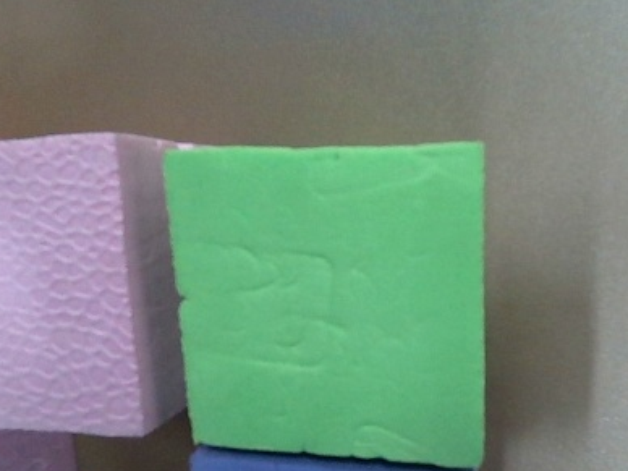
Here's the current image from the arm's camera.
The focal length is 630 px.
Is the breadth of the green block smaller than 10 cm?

Yep

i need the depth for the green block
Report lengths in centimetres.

11.5 cm

